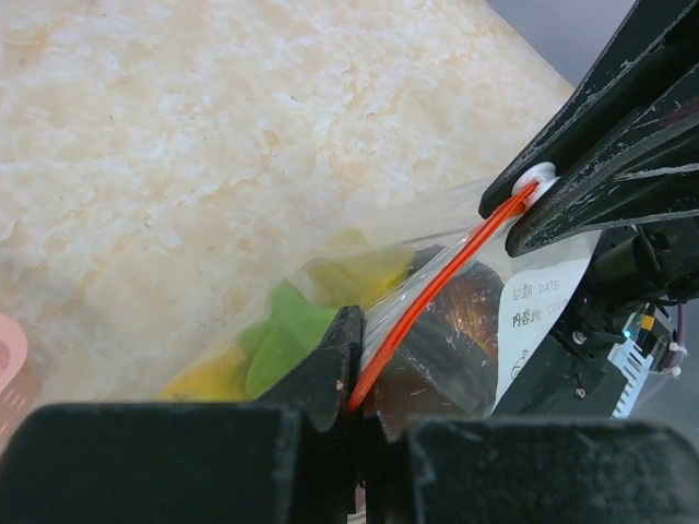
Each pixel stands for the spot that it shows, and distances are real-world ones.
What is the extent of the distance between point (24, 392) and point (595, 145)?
297 millimetres

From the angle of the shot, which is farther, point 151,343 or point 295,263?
point 295,263

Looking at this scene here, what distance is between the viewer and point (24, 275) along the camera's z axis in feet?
1.033

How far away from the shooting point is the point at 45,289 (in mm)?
316

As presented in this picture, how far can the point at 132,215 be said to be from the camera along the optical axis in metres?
0.357

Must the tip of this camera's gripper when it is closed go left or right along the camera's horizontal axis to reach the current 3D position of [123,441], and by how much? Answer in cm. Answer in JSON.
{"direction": "left", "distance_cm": 1.8}

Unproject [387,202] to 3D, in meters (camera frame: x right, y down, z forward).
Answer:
(0.036, -0.056, 0.444)

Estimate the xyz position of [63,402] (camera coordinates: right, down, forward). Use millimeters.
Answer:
(-176, 87, 292)

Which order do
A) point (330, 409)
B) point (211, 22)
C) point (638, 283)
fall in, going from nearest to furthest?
point (330, 409)
point (638, 283)
point (211, 22)

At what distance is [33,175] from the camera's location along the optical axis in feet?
1.129

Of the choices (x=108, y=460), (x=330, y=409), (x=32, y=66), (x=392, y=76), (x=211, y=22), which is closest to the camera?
(x=108, y=460)

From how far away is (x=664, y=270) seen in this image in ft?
1.257

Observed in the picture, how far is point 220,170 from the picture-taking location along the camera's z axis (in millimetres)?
398

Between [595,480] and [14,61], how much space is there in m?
0.479

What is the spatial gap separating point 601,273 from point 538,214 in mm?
371

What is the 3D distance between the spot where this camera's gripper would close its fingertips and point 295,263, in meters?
0.243

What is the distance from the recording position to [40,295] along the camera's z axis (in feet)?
1.029

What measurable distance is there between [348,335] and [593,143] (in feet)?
0.311

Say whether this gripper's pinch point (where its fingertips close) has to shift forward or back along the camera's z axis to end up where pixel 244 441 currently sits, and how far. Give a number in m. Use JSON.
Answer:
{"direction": "back", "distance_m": 0.117}

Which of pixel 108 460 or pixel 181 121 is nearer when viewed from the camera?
pixel 108 460

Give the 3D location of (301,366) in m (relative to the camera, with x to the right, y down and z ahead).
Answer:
(-0.010, 0.021, 0.097)

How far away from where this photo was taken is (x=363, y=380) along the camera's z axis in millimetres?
90

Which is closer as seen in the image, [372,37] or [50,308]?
[50,308]

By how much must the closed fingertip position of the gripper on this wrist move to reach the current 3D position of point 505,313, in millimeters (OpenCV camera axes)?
(53, -1, 18)

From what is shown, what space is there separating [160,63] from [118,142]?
9.5 centimetres

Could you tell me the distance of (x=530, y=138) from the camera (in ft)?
1.836

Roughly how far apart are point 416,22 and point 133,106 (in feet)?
1.181
